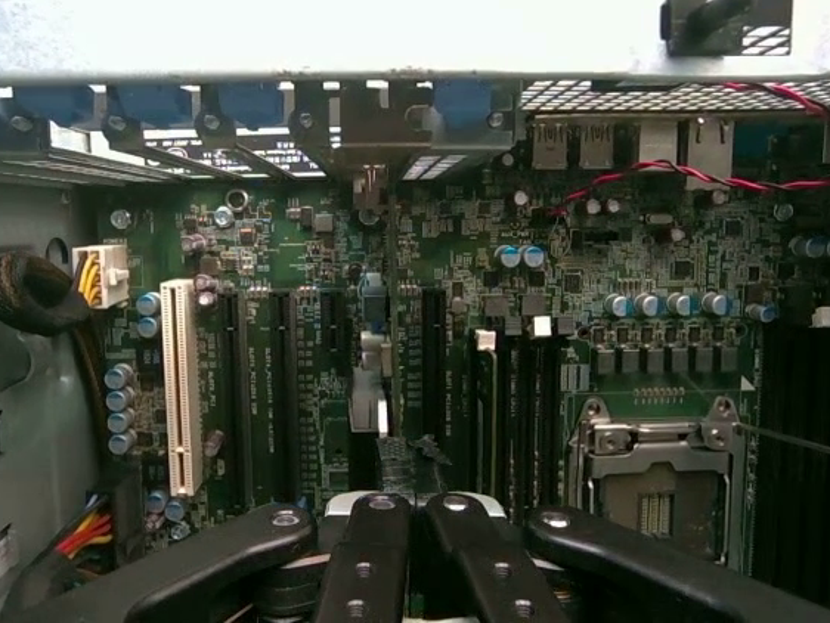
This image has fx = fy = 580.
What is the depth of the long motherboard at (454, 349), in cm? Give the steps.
Physical span ≈ 27.2 cm
Edge pixels: (109, 336), (761, 361)
Apparent span = √((761 - 109)² + (361 - 336)²) = 652 px
Distance from the camera = focal length × physical span / apparent span = 580 × 27.2 / 652 = 24.2 cm
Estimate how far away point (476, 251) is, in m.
0.24
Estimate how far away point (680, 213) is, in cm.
23.7
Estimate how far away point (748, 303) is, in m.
0.24
